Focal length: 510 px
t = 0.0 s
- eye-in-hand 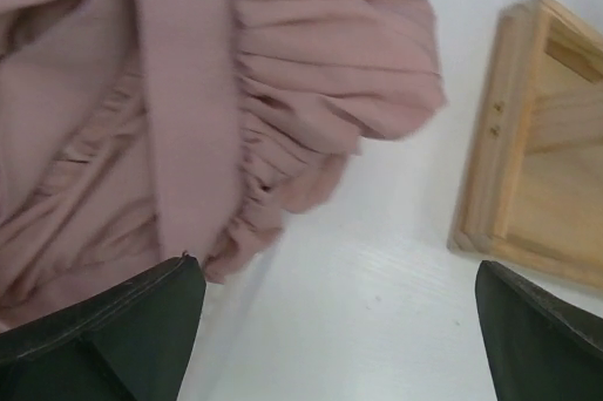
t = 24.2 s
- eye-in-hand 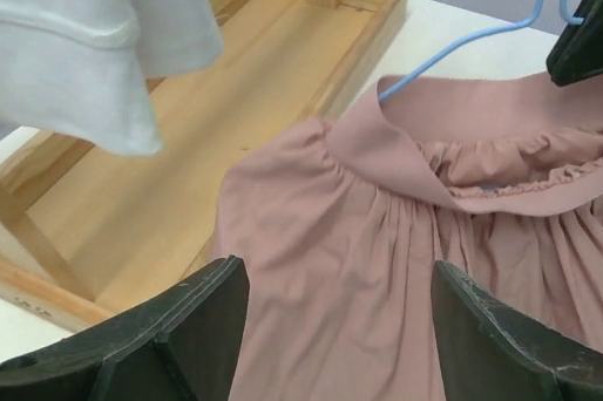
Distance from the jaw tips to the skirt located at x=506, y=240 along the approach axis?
I'd say 131 mm.
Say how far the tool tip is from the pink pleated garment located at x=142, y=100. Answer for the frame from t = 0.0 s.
About 142 mm straight-line.
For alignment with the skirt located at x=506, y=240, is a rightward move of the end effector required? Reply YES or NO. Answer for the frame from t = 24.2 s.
YES
